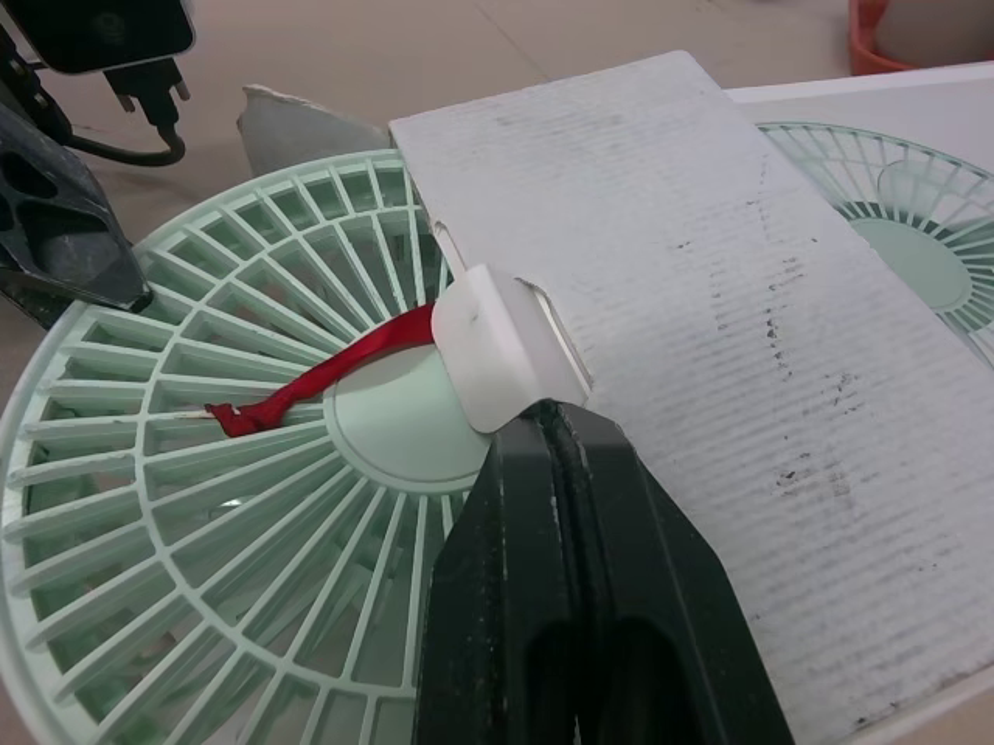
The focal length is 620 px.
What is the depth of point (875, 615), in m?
0.087
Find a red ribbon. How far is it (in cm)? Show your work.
Location: (333, 374)
Opposite edges: (220, 426), (430, 328)
Span in the image = √((430 - 220)² + (426 - 328)²) = 232 px
Actual span ≈ 4.2 cm
Depth = focal length × actual span / span in the image = 620 × 4.2 / 232 = 11.2 cm
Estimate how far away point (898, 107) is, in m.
0.175
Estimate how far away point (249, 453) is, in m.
0.107
